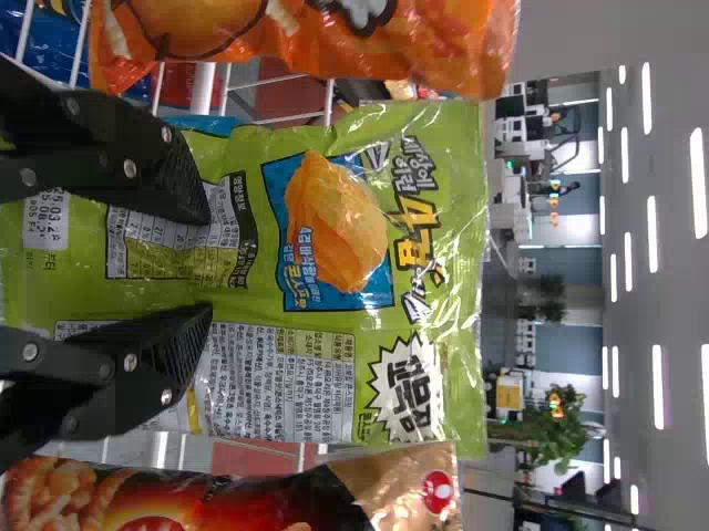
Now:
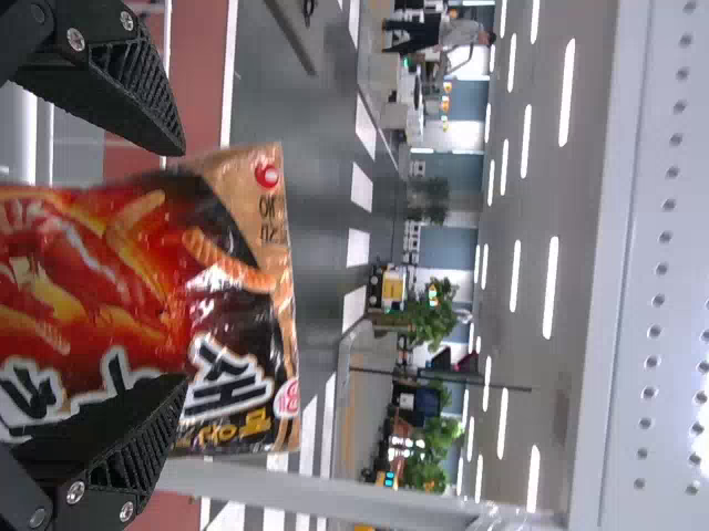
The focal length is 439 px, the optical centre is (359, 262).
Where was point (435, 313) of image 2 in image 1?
[561, 427]
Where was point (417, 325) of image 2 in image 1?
[539, 441]
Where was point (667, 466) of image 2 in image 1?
out of view
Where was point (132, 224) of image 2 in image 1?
out of view
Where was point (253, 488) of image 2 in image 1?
out of view
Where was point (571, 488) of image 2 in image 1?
out of view
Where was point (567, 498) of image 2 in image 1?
out of view
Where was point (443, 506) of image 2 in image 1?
out of view
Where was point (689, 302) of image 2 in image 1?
out of view
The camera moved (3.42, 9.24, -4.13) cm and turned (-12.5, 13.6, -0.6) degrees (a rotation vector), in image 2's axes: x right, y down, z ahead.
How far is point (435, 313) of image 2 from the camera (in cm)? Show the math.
Match in image 1: (561, 427)
Lens distortion: small
With the camera's turn undone = (561, 427) rotated by (12.5, -13.6, 0.6) degrees = (437, 318)
Parallax in y = 318 − 313 = 5 px, too small to triangulate
Estimated depth ≈ 672.4 cm
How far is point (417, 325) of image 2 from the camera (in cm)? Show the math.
Match in image 1: (539, 441)
Lens distortion: small
With the camera's turn undone = (539, 441) rotated by (12.5, -13.6, 0.6) degrees = (418, 330)
Parallax in y = 330 − 325 = 5 px, too small to triangulate
Estimated depth ≈ 662.5 cm
